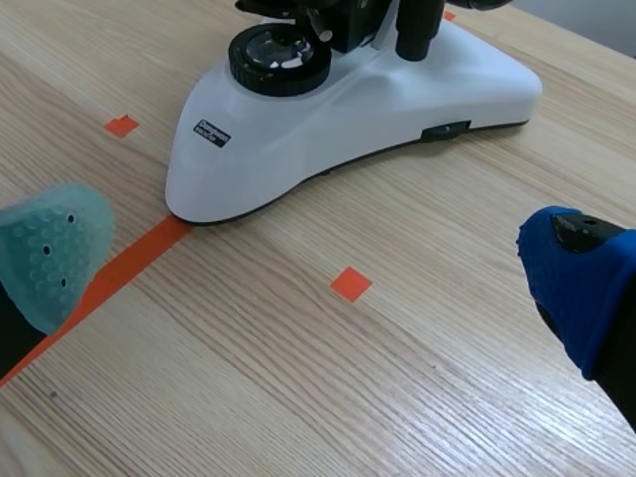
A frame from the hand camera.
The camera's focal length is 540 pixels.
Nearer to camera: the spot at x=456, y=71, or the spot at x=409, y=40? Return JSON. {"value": "spot at x=409, y=40"}
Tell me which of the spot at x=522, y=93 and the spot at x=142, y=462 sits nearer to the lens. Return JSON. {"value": "spot at x=142, y=462"}
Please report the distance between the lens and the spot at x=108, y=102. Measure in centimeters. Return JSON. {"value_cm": 42.3}
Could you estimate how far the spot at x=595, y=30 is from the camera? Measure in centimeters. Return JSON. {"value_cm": 134.4}
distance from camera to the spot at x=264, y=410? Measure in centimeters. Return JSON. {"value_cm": 29.1}
